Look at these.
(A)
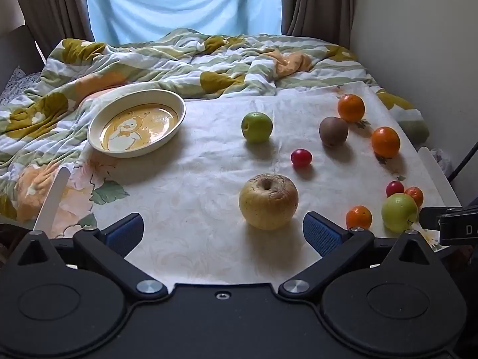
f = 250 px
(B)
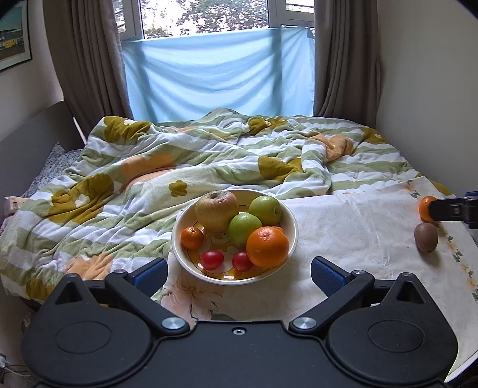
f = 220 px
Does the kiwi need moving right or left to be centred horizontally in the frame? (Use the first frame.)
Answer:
left
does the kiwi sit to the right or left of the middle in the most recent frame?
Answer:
right
